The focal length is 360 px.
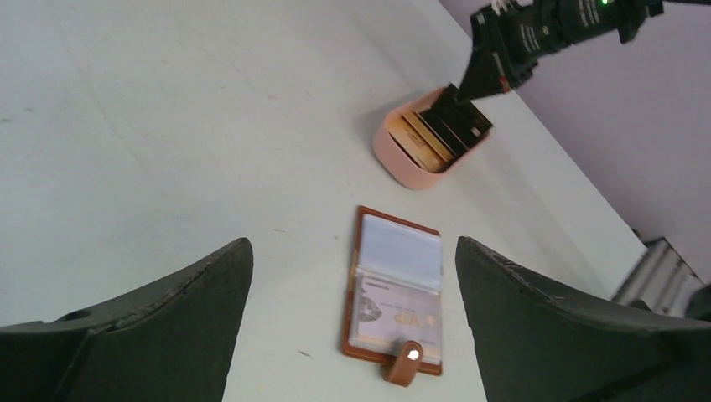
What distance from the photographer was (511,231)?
48.8cm

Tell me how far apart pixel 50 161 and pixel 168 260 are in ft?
0.41

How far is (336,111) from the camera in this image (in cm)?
46.1

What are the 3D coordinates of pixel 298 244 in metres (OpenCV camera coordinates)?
(-0.056, 0.040, 0.347)

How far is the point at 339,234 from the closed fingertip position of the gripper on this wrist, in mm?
223

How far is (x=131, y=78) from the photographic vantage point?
1.186ft

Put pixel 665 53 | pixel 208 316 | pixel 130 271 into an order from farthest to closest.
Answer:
pixel 665 53, pixel 130 271, pixel 208 316

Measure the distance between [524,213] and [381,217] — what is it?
247mm

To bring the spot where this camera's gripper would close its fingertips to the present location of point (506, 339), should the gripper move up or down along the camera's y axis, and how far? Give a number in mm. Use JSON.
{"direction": "down", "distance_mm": 20}

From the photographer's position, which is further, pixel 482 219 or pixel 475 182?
pixel 475 182

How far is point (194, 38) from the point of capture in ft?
1.39

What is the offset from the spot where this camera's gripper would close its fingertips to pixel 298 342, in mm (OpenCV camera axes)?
(-48, 100, 153)

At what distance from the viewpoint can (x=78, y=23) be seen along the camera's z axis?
14.47 inches

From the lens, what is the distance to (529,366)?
0.09 meters

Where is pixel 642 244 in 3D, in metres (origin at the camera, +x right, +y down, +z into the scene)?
(0.524, 0.077, 0.655)

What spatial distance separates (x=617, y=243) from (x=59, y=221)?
72.6 centimetres

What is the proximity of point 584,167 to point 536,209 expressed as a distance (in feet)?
0.88

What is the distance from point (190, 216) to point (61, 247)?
0.09 meters

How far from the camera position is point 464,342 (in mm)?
368

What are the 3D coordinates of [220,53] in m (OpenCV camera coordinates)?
(-0.164, -0.179, 0.428)

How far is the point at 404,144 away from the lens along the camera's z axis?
454 millimetres

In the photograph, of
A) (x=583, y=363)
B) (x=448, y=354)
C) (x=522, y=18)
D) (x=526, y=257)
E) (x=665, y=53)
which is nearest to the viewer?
(x=583, y=363)

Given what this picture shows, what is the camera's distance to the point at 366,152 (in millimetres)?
447

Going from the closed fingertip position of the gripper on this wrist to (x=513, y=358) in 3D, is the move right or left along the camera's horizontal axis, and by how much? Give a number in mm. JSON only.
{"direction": "right", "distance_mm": 43}

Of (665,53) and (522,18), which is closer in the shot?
(522,18)

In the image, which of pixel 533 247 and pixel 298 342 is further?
pixel 533 247

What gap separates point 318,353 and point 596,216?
21.02 inches
